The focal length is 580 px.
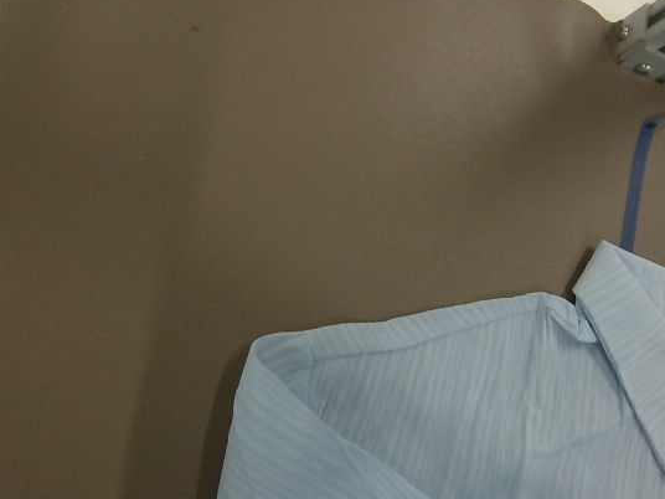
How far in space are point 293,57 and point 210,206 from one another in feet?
0.31

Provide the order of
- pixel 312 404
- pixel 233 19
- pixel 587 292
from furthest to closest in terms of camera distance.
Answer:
1. pixel 587 292
2. pixel 233 19
3. pixel 312 404

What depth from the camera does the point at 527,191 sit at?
33.9 centimetres

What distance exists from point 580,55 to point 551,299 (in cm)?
15.9

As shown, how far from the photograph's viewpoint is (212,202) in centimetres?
28.2

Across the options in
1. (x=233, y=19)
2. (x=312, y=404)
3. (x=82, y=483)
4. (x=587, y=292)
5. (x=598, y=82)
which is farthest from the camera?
(x=598, y=82)

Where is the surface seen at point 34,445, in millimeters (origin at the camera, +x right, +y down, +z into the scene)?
(-126, 82, 239)

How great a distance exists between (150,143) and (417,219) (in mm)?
143

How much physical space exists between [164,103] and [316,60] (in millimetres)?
86

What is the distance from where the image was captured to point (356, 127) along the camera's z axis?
31.3cm

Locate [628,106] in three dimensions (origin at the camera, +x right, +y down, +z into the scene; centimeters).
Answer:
(18.8, -9.1, 37.2)

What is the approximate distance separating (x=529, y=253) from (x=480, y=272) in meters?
0.03

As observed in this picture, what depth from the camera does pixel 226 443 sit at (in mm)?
262

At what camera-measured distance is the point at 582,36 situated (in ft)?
1.21

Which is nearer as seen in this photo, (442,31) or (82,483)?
(82,483)

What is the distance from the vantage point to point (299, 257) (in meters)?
0.29

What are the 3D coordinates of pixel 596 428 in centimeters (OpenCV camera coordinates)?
(14.6, 9.9, 32.2)

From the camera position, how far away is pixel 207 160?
11.23 inches

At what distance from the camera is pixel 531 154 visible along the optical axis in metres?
0.34

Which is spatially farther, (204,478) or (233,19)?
(233,19)

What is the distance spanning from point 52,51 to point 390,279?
0.655ft

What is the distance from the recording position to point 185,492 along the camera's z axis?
0.831ft
